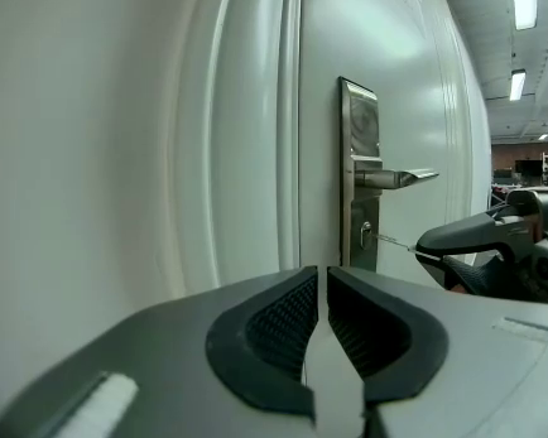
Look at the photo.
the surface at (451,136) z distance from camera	41 centimeters
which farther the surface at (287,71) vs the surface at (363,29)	the surface at (363,29)
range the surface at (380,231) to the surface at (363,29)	32 centimeters
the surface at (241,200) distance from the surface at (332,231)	12 centimeters
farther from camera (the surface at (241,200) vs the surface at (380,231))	the surface at (380,231)
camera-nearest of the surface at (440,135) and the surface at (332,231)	the surface at (332,231)
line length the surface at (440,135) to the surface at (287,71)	49 centimeters
